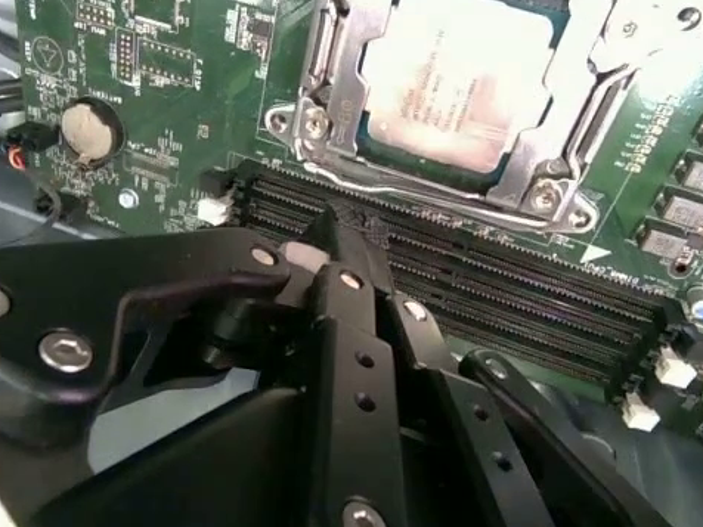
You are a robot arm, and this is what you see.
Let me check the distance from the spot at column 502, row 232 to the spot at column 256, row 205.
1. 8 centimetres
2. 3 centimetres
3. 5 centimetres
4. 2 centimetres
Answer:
1.
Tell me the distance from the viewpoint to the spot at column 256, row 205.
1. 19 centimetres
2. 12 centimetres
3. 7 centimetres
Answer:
1.
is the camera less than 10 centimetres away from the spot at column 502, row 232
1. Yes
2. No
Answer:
2.
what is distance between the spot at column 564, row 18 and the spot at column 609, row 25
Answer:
1 centimetre.
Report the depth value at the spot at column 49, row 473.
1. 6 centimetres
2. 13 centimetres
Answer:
1.
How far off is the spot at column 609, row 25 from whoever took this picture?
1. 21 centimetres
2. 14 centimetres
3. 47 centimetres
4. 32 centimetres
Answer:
2.
